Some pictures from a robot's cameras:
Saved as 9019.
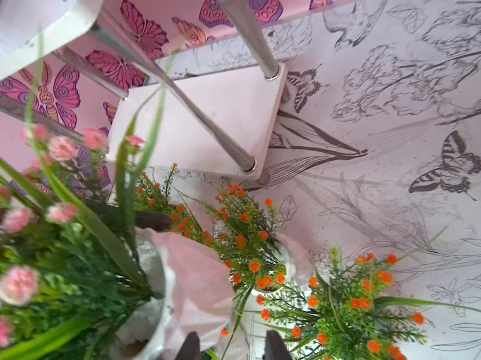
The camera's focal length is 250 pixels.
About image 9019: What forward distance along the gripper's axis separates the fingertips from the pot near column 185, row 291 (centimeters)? 5.3 centimetres
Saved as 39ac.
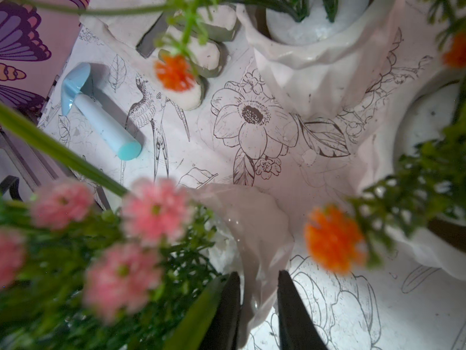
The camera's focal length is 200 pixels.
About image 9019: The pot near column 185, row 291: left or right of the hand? left
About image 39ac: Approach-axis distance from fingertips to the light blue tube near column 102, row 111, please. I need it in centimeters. 17.5 centimetres
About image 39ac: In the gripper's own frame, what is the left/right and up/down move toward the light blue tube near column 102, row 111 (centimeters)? 18.8 centimetres to the left / 4.3 centimetres up
